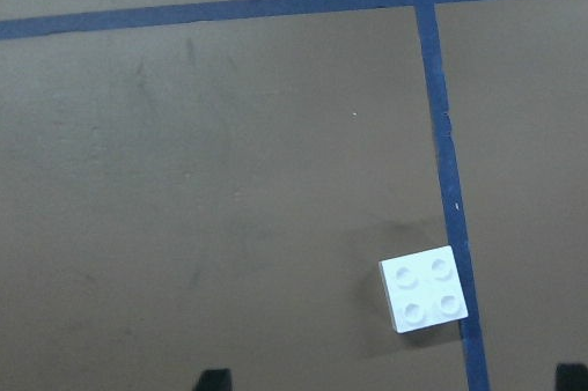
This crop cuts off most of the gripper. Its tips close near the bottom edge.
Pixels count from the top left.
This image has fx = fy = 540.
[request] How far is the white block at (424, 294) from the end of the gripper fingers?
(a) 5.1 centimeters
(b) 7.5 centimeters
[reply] (b)
